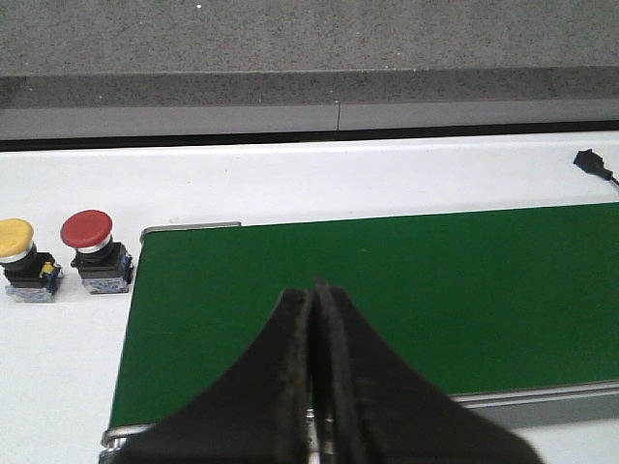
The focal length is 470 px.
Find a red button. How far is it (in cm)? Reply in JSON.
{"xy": [87, 227], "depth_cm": 37.2}
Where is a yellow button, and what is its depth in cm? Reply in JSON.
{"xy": [15, 231], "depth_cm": 36.8}
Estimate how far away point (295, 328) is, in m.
0.094
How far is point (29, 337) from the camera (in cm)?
38.7
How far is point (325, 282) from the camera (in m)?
0.353
